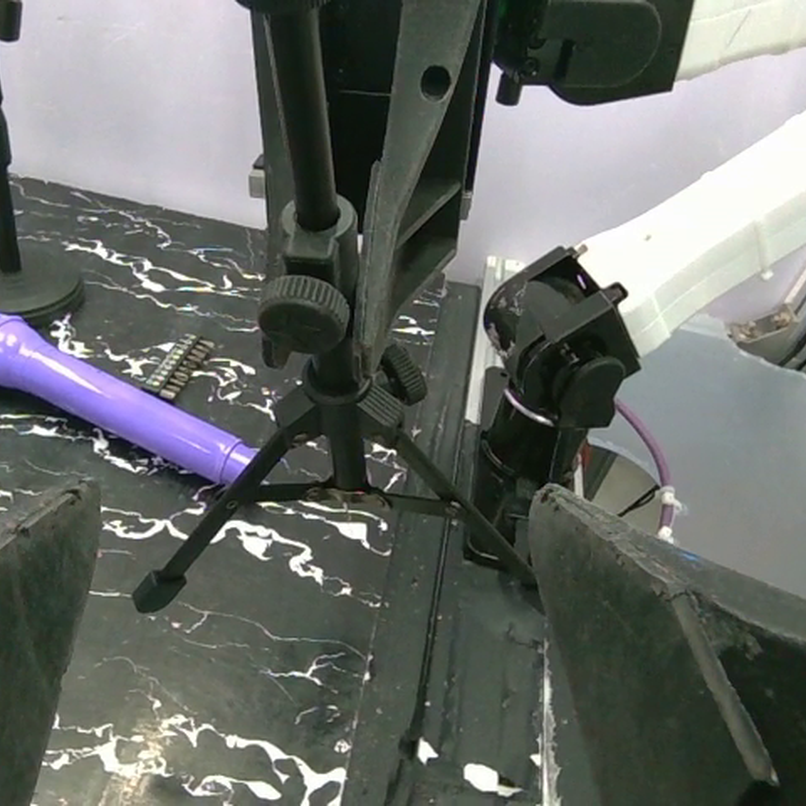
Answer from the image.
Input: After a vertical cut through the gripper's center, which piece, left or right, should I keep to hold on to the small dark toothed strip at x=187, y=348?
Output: Left.
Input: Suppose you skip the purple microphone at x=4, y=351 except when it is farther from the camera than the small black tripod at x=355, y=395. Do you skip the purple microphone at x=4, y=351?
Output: No.
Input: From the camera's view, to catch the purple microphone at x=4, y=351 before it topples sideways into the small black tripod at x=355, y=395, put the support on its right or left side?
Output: Right.
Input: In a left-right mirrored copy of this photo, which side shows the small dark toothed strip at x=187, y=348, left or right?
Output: Right.
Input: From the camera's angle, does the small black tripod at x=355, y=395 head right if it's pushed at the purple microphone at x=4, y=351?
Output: No.
